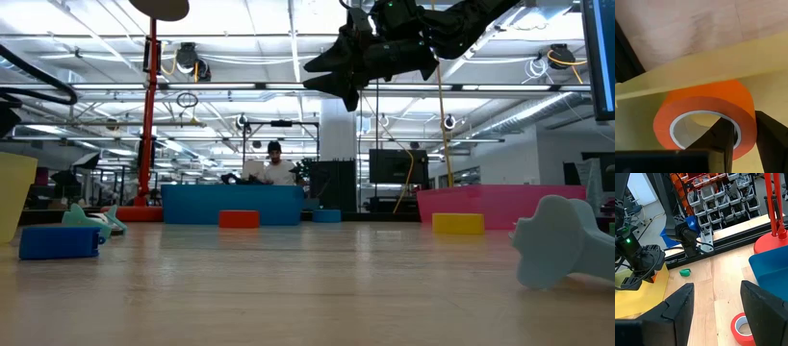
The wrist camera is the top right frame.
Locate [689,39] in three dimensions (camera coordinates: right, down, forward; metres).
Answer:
(-0.008, -0.035, 0.120)

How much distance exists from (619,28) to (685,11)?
5.3 centimetres

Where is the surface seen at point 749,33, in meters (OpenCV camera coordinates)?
(0.033, -0.037, 0.103)

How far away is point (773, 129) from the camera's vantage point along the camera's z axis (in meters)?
0.07

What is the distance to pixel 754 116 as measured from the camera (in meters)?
0.08

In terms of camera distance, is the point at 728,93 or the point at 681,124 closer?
the point at 728,93

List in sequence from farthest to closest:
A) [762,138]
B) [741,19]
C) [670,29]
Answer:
1. [670,29]
2. [741,19]
3. [762,138]

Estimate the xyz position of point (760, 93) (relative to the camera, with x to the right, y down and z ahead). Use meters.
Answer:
(0.048, 0.006, 0.120)

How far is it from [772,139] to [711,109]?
0.03m

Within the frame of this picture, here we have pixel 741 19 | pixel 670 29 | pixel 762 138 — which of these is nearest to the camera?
pixel 762 138

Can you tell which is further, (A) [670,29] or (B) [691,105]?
(A) [670,29]

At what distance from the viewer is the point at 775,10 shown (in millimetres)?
91

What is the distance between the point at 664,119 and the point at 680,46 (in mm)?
60

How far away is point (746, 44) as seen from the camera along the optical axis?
105mm

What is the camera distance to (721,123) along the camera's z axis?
0.271ft

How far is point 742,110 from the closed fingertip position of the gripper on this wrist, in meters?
0.03

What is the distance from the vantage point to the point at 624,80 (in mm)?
134

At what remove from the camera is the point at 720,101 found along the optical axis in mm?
80

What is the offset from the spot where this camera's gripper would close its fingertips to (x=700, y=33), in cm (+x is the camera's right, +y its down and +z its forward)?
(-2.9, -5.9, 0.8)

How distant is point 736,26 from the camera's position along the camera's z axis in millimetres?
104

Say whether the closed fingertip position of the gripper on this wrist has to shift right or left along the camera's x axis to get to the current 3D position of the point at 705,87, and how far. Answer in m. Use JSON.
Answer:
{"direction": "left", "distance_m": 0.027}

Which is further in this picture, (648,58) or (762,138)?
(648,58)

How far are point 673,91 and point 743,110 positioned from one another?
0.137ft

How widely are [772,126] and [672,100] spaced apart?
0.05 metres

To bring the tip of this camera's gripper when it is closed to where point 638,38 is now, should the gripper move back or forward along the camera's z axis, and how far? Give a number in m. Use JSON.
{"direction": "forward", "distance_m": 0.026}

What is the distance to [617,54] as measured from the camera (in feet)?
0.42

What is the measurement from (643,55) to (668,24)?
36 millimetres
